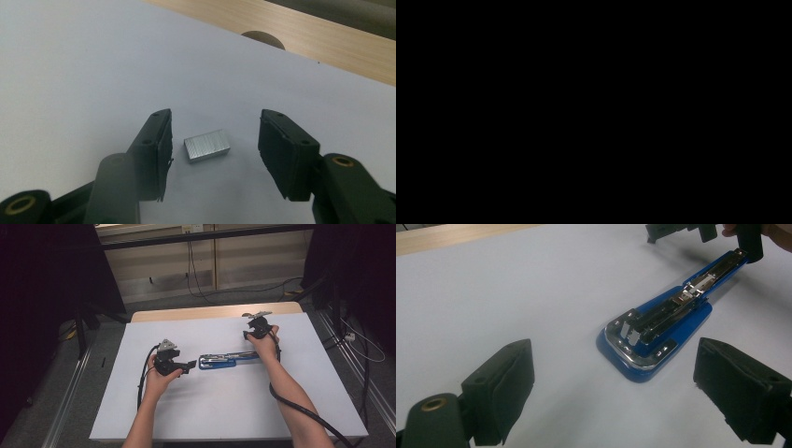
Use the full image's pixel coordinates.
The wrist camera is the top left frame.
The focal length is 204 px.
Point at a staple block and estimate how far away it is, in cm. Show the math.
Position in the image: (207, 146)
Endpoints: (187, 151), (227, 140)
Size in pixels = √((227 - 187)² + (151 - 140)²) = 41 px
Real size ≈ 2.4 cm
Distance = focal length × real size / size in pixels = 204 × 2.4 / 41 = 11.9 cm
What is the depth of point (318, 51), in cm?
20.5
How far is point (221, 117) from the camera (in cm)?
13.1
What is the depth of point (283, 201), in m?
0.109
